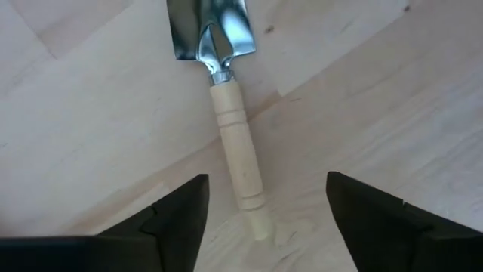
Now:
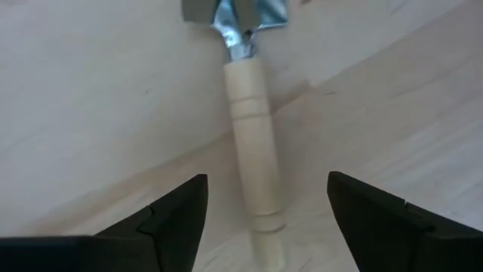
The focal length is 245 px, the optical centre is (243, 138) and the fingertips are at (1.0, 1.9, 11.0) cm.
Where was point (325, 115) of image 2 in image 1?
[295, 116]
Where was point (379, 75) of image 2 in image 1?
[335, 81]
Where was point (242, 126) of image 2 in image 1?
[227, 132]
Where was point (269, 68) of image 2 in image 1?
[246, 84]
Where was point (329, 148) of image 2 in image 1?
[302, 142]
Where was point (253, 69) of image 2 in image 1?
[230, 90]
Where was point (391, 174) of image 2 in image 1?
[356, 160]
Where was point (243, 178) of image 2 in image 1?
[233, 170]
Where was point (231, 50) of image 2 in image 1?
[213, 77]
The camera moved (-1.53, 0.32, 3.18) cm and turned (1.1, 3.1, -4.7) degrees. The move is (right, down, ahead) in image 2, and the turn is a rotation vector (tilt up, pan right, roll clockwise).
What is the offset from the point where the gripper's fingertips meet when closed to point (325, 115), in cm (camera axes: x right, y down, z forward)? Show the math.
In image 1: (295, 116)
Lens distortion: small
Without the rotation = (295, 116) rotated by (-1.1, -3.1, 4.7) degrees = (283, 125)
Disparity in x = 283 - 325 = -42 px
Pixels from centre = 283 - 243 = 40 px
Depth = (focal length * move right - pixels from centre * move ahead) / disparity = (245 * (-1.53) - 40 * 3.18) / (-42) = (-374.85 - 127.2) / (-42) = -502.05 / (-42) = 12.0 cm
Right of the camera = (x - centre x) * depth / focal length = (325 - 243) * 12.0 / 245 = 4.0 cm
Down from the camera = (y - centre y) * depth / focal length = (115 - 138) * 12.0 / 245 = -1.1 cm
From the fingertips = (right, down, depth) - fingertips = (4.0, -1.1, 12.0) - (1.0, 1.9, 11.0) = (3.0, -3.0, 1.0) cm
Would closing now pinch that exact spot? no
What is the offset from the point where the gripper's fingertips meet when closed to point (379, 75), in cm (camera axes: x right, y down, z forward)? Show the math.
In image 1: (335, 81)
Lens distortion: small
Without the rotation = (335, 81) rotated by (-1.1, -3.1, 4.7) degrees = (324, 94)
Disparity in x = 324 - 379 = -55 px
Pixels from centre = 324 - 243 = 81 px
Depth = (focal length * move right - pixels from centre * move ahead) / disparity = (245 * (-1.53) - 81 * 3.18) / (-55) = (-374.85 - 257.58) / (-55) = -632.43 / (-55) = 11.5 cm
Right of the camera = (x - centre x) * depth / focal length = (379 - 243) * 11.5 / 245 = 6.4 cm
Down from the camera = (y - centre y) * depth / focal length = (75 - 138) * 11.5 / 245 = -3.0 cm
From the fingertips = (right, down, depth) - fingertips = (6.4, -3.0, 11.5) - (1.0, 1.9, 11.0) = (5.4, -4.9, 0.5) cm
Would closing now pinch that exact spot? no
